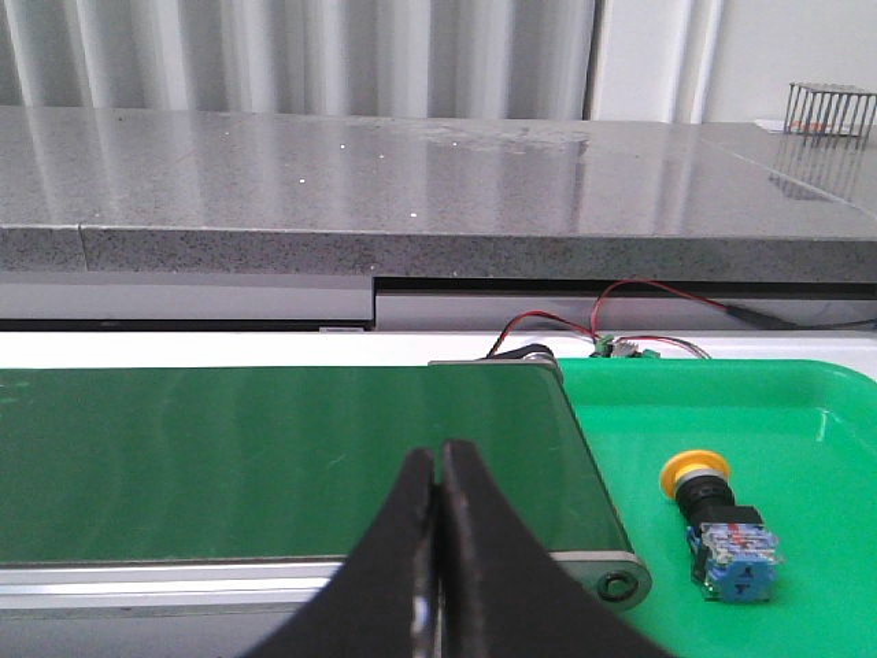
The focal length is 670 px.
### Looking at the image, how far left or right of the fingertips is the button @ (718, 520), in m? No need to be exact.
right 0.14 m

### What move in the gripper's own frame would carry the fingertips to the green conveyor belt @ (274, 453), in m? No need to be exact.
left 0.08 m / down 0.10 m / forward 0.18 m

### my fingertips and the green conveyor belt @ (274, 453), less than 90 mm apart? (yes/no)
no

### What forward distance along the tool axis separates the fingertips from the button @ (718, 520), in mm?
181 mm

